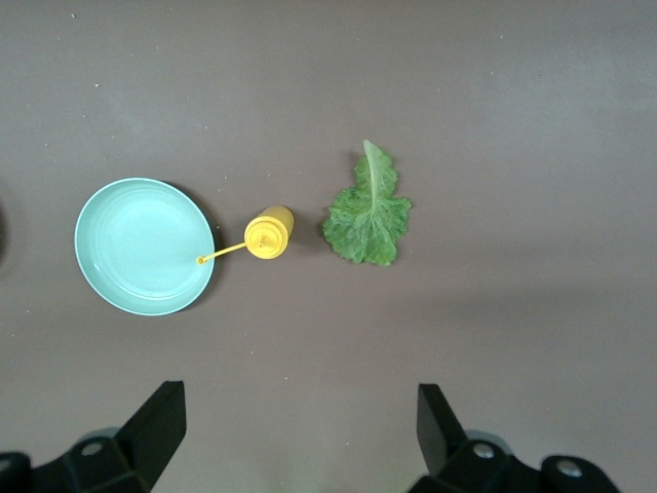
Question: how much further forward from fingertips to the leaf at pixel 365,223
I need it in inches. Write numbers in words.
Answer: sixteen inches

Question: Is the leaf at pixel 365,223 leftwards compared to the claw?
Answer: nope

